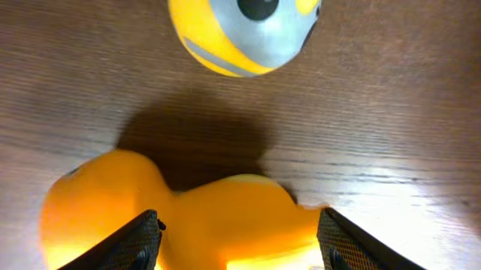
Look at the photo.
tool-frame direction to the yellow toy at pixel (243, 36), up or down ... up
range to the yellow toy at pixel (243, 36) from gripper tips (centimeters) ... 7
